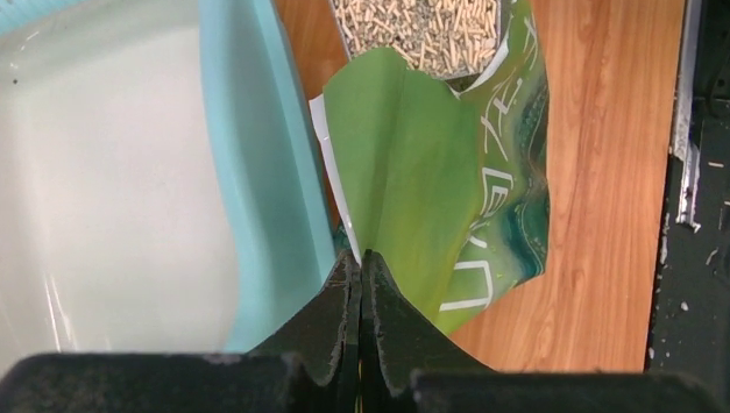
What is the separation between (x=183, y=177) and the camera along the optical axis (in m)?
0.471

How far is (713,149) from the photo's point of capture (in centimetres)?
39.4

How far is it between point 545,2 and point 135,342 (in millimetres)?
477

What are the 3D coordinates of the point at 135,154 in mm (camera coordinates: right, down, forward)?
(-221, -51, 483)

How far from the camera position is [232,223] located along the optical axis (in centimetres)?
29.3

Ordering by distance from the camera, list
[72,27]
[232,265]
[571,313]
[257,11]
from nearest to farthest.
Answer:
[257,11], [571,313], [232,265], [72,27]

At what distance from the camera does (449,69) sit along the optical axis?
200mm

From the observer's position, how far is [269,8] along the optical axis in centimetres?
37.6

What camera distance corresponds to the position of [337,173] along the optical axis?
0.150m

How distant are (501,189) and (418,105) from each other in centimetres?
8.9

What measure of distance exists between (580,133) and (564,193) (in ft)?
0.173

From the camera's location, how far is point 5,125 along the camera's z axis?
19.72 inches

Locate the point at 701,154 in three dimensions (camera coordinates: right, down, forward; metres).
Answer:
(0.267, -0.042, 0.396)

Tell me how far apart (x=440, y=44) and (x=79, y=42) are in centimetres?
45.8

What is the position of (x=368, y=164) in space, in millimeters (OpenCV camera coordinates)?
(1, -13, 152)

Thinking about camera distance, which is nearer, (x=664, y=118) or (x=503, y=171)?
(x=503, y=171)

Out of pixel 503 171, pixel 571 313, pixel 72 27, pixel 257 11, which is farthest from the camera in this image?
pixel 72 27

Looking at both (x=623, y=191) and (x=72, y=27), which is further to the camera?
(x=72, y=27)

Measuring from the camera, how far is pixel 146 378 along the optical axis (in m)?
0.032

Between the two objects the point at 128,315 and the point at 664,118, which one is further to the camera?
the point at 128,315

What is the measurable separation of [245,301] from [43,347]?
1.011 ft

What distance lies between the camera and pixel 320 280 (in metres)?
0.342

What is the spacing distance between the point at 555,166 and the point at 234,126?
262 mm
